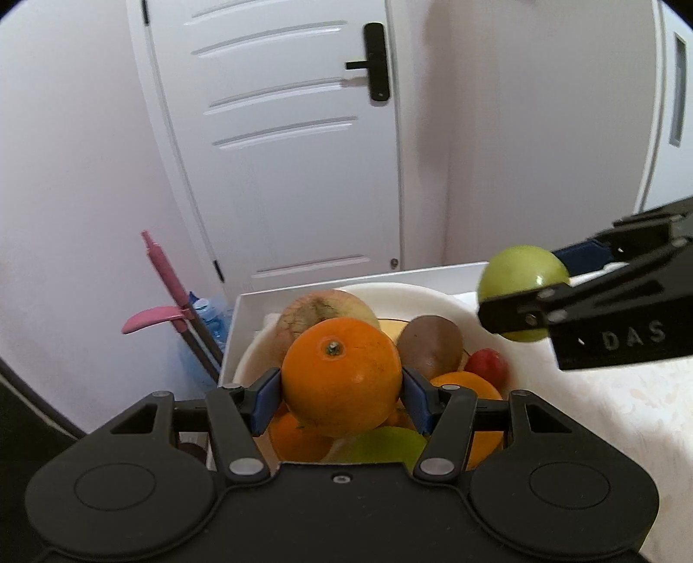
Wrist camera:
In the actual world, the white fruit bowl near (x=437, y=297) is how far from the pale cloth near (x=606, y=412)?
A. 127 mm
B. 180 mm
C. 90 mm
B. 180 mm
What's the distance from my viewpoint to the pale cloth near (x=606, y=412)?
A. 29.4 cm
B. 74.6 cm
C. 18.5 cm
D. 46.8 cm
C. 18.5 cm
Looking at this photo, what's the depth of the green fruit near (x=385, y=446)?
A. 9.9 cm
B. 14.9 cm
B. 14.9 cm
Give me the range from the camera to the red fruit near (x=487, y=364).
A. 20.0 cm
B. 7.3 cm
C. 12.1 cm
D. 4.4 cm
A. 20.0 cm
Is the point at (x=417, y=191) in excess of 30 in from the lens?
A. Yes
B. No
A. Yes
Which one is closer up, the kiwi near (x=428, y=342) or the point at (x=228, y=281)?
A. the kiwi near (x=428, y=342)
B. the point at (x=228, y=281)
A. the kiwi near (x=428, y=342)
